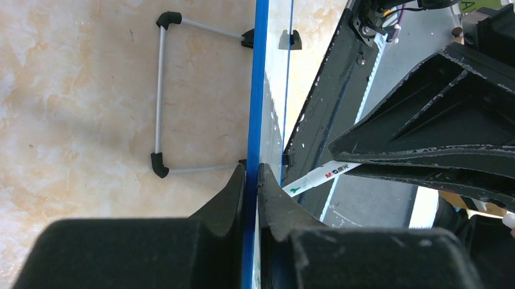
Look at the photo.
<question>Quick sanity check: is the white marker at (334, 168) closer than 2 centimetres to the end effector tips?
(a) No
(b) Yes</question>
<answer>(a) No</answer>
